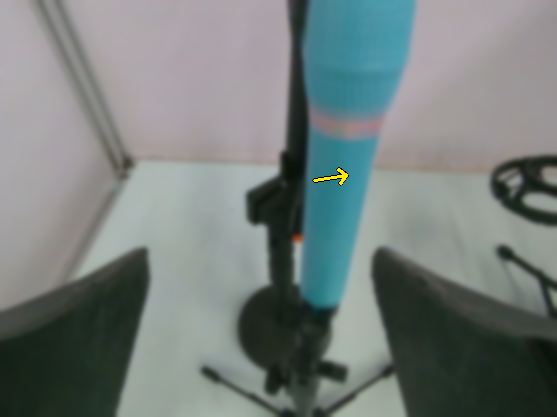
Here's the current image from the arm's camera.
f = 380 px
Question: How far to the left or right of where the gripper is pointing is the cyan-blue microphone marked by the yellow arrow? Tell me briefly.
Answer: Just about 4.4 cm to the right.

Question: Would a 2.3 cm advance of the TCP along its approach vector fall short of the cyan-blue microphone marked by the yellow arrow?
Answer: Yes

